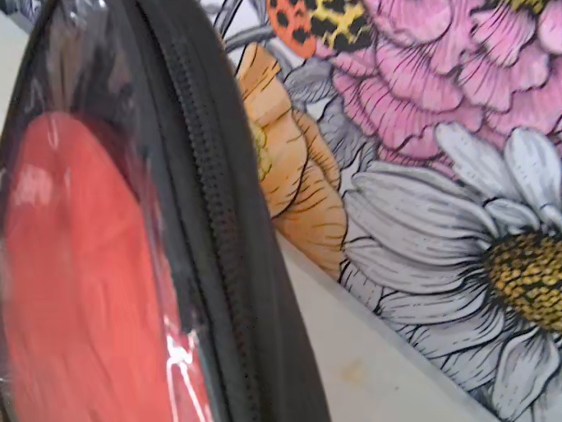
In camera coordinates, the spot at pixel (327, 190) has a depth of 49.1 centimeters.
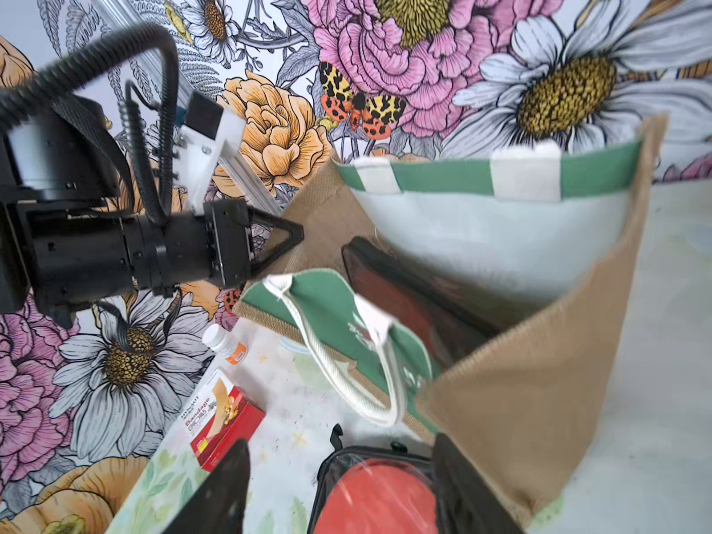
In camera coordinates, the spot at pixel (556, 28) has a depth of 36.7 centimeters.
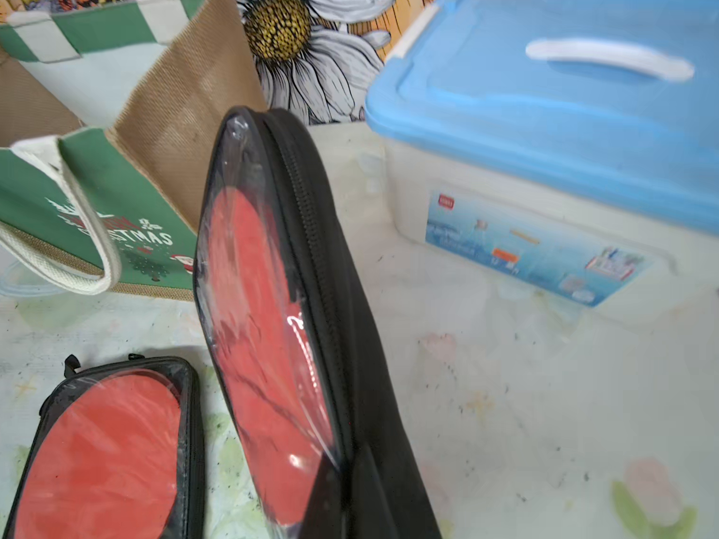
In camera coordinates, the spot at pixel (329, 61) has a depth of 50.2 centimeters.
